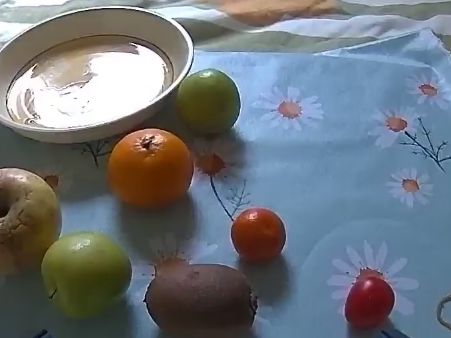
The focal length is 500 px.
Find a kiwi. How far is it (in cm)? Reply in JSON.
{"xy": [200, 301], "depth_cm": 28.6}
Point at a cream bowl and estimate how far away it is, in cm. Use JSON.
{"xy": [4, 74], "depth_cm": 44.9}
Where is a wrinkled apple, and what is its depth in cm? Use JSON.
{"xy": [7, 220], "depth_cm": 29.4}
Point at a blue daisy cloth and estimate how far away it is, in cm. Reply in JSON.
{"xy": [337, 154], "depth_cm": 40.2}
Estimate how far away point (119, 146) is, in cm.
34.9
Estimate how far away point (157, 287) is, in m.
0.296
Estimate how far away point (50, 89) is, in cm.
44.8
